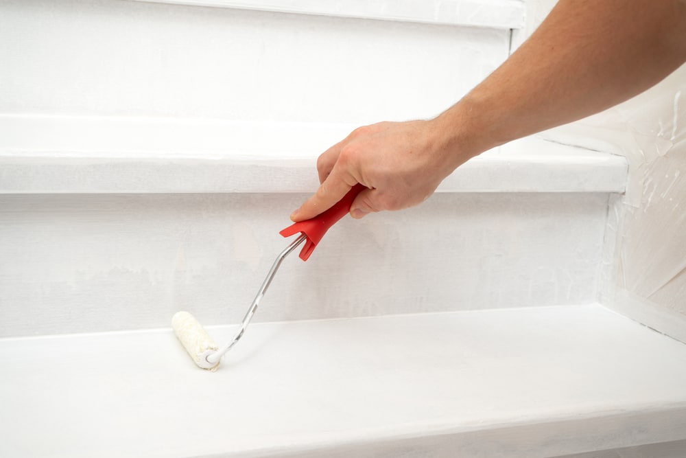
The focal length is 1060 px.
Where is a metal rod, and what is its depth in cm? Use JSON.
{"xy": [256, 299], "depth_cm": 100.5}
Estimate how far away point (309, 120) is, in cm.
129.0
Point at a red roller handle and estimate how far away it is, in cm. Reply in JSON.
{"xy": [322, 222], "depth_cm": 98.2}
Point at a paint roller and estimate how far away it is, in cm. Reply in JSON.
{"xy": [307, 236], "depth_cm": 98.2}
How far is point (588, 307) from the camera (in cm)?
117.6
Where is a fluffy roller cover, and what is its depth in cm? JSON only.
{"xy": [194, 339], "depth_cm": 96.4}
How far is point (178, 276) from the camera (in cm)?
103.1
